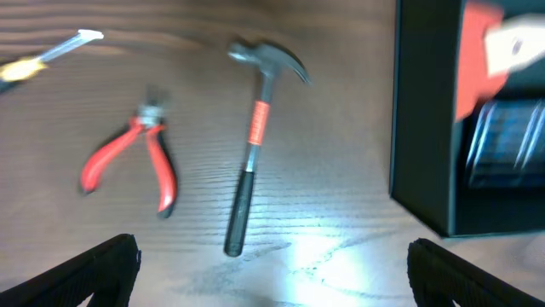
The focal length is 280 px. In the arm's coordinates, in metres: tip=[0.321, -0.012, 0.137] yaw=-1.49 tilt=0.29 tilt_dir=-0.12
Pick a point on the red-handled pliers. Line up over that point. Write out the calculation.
Red-handled pliers: pixel (145, 123)
Spot straight below the gripper: (263, 163)
Error right in the picture ≈ -0.096 m
Error up in the picture ≈ 0.036 m
Picture right, in the arm's axes = (cos(yaw), sin(yaw)) = (cos(-1.49), sin(-1.49)) = (0.081, -0.997)
Picture up, in the arm's axes = (-sin(yaw), cos(yaw)) = (0.997, 0.081)
Move = error right · picture right + error up · picture up = -0.096 · (0.081, -0.997) + 0.036 · (0.997, 0.081) = (0.028, 0.099) m
New position = tip + move = (0.321, -0.012) + (0.028, 0.099) = (0.349, 0.087) m
Distance to move = √(0.028² + 0.099²) = 0.103 m
Lined up before moving (within 0.02 m)? 0.103 ≥ 0.02, so no
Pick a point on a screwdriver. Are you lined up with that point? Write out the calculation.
Screwdriver: pixel (21, 69)
Spot straight below the gripper: (263, 163)
Error right in the picture ≈ -0.185 m
Error up in the picture ≈ 0.076 m
Picture right, in the arm's axes = (cos(yaw), sin(yaw)) = (cos(-1.49), sin(-1.49)) = (0.081, -0.997)
Picture up, in the arm's axes = (-sin(yaw), cos(yaw)) = (0.997, 0.081)
Move = error right · picture right + error up · picture up = -0.185 · (0.081, -0.997) + 0.076 · (0.997, 0.081) = (0.061, 0.191) m
New position = tip + move = (0.321, -0.012) + (0.061, 0.191) = (0.382, 0.179) m
Distance to move = √(0.061² + 0.191²) = 0.201 m
Lined up (within 0.02 m)? 0.201 ≥ 0.02, so no
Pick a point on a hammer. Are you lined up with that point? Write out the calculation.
Hammer: pixel (266, 55)
Spot straight below the gripper: (263, 163)
Error right in the picture ≈ 0.002 m
Error up in the picture ≈ 0.089 m
Picture right, in the arm's axes = (cos(yaw), sin(yaw)) = (cos(-1.49), sin(-1.49)) = (0.081, -0.997)
Picture up, in the arm's axes = (-sin(yaw), cos(yaw)) = (0.997, 0.081)
Move = error right · picture right + error up · picture up = 0.002 · (0.081, -0.997) + 0.089 · (0.997, 0.081) = (0.089, 0.005) m
New position = tip + move = (0.321, -0.012) + (0.089, 0.005) = (0.410, -0.007) m
Distance to move = √(0.089² + 0.005²) = 0.089 m
Lined up (within 0.02 m)? 0.089 ≥ 0.02, so no
